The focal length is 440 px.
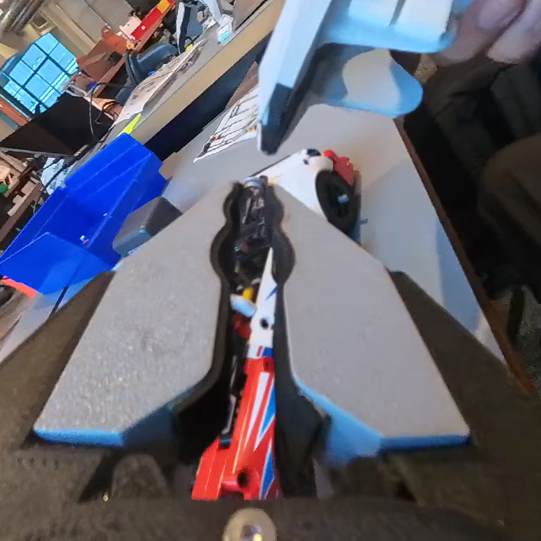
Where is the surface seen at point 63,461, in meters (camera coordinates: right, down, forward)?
(-0.029, 0.026, 0.063)

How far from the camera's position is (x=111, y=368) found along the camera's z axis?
0.075 meters

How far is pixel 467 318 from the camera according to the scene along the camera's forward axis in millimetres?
211

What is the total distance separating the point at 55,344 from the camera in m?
0.078

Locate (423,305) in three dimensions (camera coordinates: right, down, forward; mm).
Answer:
(30, 6, 89)

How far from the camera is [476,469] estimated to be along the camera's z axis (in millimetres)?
64

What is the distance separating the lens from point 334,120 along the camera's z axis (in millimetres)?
428

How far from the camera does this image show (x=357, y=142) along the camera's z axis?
373 mm

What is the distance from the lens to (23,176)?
4800 mm

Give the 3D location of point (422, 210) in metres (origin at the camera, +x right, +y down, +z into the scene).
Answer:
(0.093, -0.040, 0.272)

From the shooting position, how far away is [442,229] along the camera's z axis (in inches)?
9.91

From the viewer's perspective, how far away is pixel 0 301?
357.3cm
